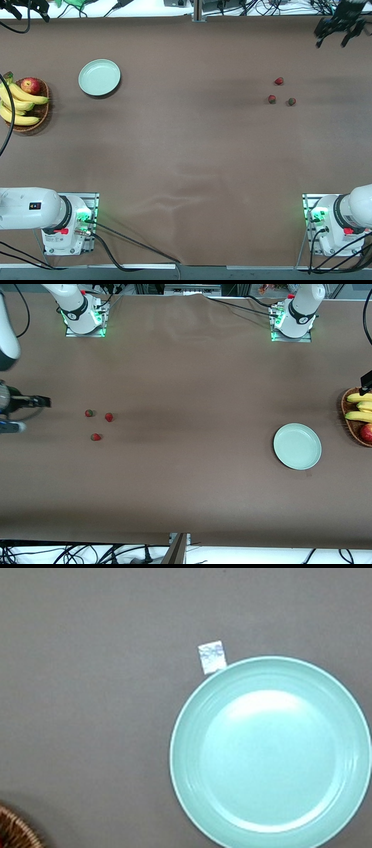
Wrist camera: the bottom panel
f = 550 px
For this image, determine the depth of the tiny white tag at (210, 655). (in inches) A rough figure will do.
roughly 22 inches

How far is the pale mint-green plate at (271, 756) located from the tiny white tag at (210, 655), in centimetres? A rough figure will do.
roughly 12 centimetres

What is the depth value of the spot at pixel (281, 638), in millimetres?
roughly 561 millimetres

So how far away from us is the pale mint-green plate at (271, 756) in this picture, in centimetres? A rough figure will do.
roughly 55 centimetres

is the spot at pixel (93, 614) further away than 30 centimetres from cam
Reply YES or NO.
YES

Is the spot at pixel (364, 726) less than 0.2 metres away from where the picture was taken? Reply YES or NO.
NO

